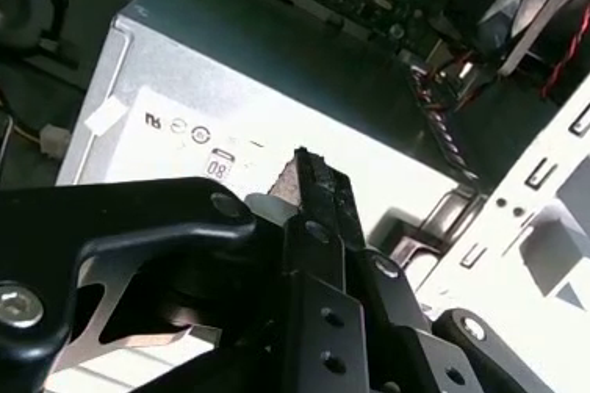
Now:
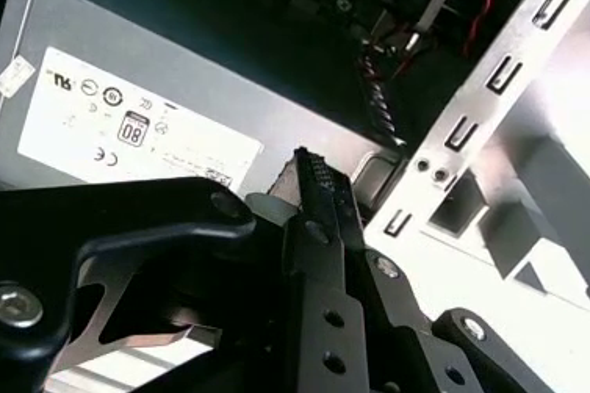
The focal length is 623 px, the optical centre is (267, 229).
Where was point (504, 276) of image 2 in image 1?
[545, 294]
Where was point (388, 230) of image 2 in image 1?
[463, 263]
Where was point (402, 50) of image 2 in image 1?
[456, 78]
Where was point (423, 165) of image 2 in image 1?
[501, 202]
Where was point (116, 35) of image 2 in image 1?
[208, 77]
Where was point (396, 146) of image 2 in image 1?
[469, 181]
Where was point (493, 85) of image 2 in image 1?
[575, 128]
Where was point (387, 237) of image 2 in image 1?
[462, 268]
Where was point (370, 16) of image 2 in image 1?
[423, 43]
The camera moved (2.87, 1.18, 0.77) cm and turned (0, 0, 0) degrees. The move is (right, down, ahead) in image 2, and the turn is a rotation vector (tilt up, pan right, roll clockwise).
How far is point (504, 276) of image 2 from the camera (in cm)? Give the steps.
In image 1: (545, 294)
Lens distortion: small
Corrected for the turn = (545, 294) rotated by (0, 0, 0) degrees = (545, 294)
Shift in x = 545 − 504 = 41 px
Pixels from centre = 545 − 267 = 278 px
Depth = (focal length × move right − pixels from centre × move ahead) / shift = (623 × 2.87 − 278 × 0.77) / 41 = (1788.01 − 214.06) / 41 = 1573.95 / 41 = 38.4 cm
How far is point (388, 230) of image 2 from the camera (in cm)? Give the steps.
In image 1: (463, 263)
Lens distortion: small
Corrected for the turn = (463, 263) rotated by (0, 0, 0) degrees = (463, 263)
Shift in x = 463 − 388 = 75 px
Pixels from centre = 463 − 267 = 196 px
Depth = (focal length × move right − pixels from centre × move ahead) / shift = (623 × 2.87 − 196 × 0.77) / 75 = (1788.01 − 150.92) / 75 = 1637.09 / 75 = 21.8 cm
